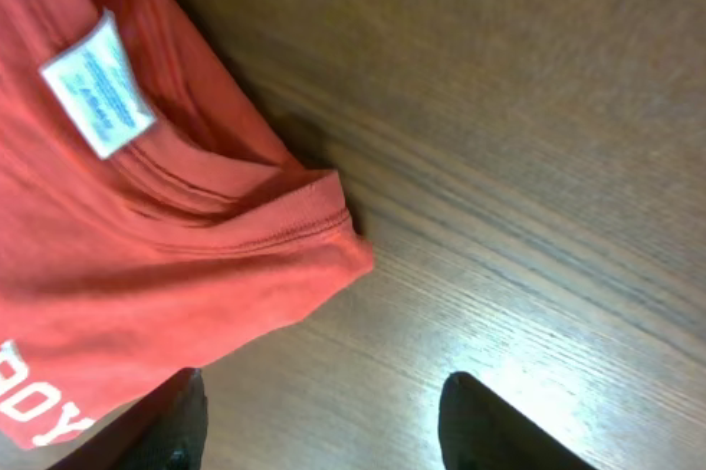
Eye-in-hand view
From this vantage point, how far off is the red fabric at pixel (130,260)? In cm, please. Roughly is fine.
approximately 19 cm

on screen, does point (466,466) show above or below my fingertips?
below

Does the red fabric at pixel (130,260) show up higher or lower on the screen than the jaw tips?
higher

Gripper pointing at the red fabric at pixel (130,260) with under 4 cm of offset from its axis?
no

